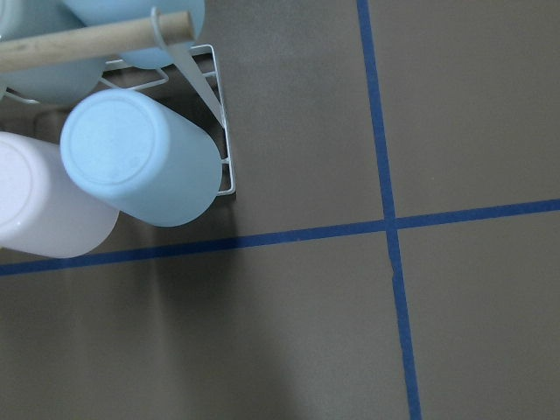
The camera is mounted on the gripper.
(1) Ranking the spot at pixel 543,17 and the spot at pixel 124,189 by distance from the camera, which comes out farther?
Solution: the spot at pixel 543,17
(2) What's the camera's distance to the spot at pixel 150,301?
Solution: 35.5 cm
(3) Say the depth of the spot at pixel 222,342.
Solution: 35.2 cm
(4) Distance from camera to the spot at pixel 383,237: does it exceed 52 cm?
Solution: no
